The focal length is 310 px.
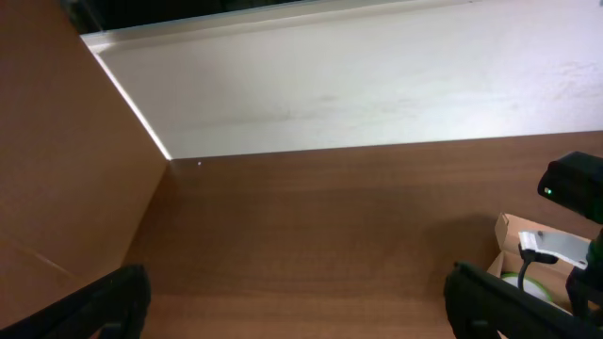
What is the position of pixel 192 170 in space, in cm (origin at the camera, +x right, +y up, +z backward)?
(-33.2, -0.3, -91.5)

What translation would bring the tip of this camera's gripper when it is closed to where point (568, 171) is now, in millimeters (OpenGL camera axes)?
(328, 31, -278)

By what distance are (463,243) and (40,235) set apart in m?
0.81

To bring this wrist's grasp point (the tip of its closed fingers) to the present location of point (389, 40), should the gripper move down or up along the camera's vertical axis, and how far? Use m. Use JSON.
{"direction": "up", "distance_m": 0.311}

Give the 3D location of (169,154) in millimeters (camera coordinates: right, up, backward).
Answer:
(-422, 47, -958)

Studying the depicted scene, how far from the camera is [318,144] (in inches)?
34.88

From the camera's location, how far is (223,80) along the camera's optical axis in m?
0.75

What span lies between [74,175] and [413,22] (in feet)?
2.50

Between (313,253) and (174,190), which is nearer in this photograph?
(313,253)

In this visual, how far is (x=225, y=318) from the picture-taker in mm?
606

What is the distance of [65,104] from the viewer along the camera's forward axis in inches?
24.25

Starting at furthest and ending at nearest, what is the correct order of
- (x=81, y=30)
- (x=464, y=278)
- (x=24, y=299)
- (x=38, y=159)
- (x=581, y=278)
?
(x=81, y=30) → (x=38, y=159) → (x=24, y=299) → (x=581, y=278) → (x=464, y=278)

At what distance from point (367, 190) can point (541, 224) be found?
0.37 metres

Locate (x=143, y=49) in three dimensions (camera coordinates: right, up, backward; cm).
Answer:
(-36.7, 27.7, -69.8)

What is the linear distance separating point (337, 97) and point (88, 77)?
0.57m

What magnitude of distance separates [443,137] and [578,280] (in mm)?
517

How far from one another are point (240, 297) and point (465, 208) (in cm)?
53.3

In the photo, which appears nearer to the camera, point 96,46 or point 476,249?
point 476,249

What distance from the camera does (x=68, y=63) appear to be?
631 millimetres

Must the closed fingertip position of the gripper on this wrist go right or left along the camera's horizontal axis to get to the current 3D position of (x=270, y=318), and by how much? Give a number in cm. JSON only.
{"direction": "left", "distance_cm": 6.2}

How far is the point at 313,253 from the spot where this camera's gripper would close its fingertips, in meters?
0.60

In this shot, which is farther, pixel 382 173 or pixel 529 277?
pixel 382 173

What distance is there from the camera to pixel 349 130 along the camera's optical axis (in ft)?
2.76

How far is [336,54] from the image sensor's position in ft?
2.23

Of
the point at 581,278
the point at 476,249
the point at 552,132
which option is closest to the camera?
the point at 581,278

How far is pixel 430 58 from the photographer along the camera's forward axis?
0.68 m

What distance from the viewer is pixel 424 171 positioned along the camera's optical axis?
78.3 cm
